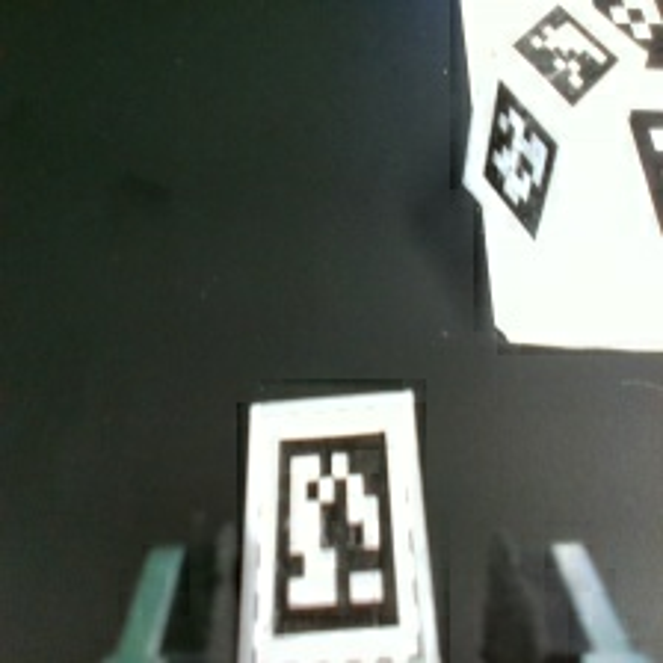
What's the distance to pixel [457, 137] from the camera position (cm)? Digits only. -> 16.0
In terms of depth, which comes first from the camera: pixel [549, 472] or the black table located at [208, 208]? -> pixel [549, 472]
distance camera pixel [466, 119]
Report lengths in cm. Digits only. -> 16.4
